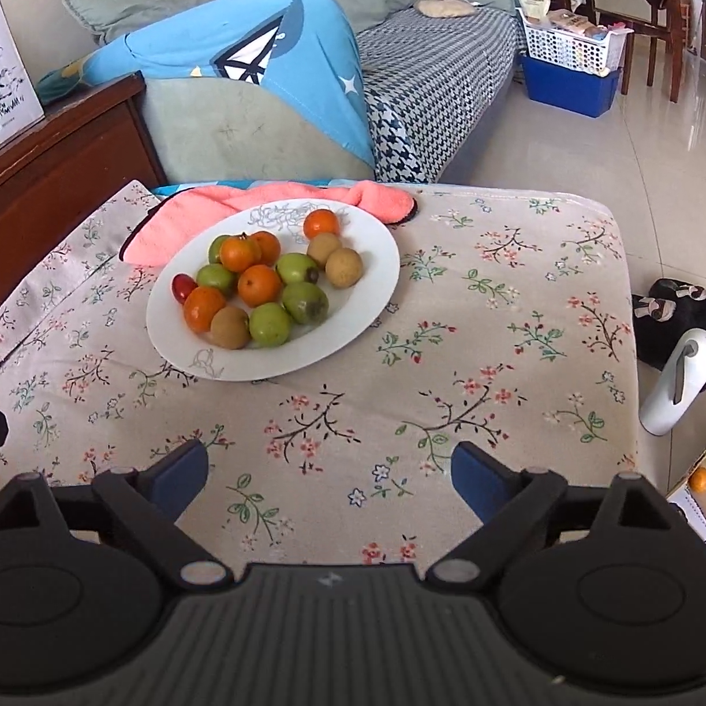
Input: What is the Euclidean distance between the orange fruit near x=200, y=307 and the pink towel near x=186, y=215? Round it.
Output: 0.17 m
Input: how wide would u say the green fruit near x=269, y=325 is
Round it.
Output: 0.03 m
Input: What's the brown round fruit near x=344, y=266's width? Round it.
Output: 0.03 m
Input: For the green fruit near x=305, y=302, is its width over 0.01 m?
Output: Yes
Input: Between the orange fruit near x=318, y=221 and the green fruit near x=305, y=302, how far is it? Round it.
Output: 0.09 m
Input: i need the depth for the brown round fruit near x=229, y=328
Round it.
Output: 0.29 m
